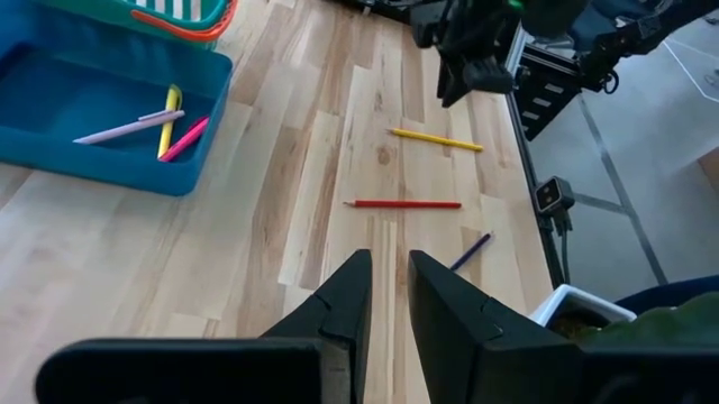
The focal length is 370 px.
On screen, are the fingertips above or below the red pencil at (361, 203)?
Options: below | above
below
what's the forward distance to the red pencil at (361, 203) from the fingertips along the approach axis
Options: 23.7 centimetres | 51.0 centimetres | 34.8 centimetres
34.8 centimetres
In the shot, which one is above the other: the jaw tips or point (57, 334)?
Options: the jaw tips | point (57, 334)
the jaw tips
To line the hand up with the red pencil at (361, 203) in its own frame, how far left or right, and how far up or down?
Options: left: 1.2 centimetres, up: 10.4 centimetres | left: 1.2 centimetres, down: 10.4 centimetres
left: 1.2 centimetres, down: 10.4 centimetres
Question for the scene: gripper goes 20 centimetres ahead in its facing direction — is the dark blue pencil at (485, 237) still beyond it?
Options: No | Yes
Yes
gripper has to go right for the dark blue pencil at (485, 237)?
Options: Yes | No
Yes
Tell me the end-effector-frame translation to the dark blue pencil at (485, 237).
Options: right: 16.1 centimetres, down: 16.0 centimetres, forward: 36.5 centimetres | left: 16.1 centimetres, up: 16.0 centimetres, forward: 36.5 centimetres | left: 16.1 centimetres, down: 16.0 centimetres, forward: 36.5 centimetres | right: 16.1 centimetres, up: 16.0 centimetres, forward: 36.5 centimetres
right: 16.1 centimetres, down: 16.0 centimetres, forward: 36.5 centimetres
